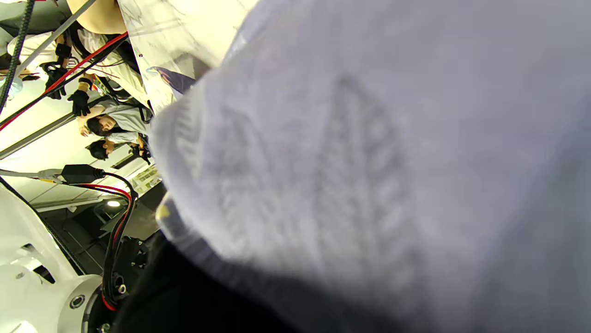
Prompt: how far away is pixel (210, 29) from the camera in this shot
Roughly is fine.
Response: around 0.18 m

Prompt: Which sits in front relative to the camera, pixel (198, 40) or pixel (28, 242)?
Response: pixel (198, 40)

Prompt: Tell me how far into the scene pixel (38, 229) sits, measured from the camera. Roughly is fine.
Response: around 0.27 m

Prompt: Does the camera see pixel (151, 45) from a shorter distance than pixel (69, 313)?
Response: nope

